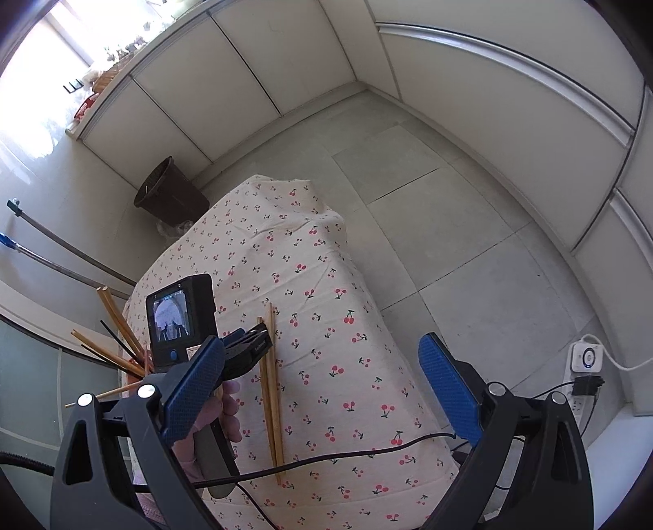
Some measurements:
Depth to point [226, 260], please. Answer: 42.2 centimeters
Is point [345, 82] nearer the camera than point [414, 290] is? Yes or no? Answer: no
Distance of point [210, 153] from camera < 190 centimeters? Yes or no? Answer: yes
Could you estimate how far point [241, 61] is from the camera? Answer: 72.5 centimeters
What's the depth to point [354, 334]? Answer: 28.6 centimeters
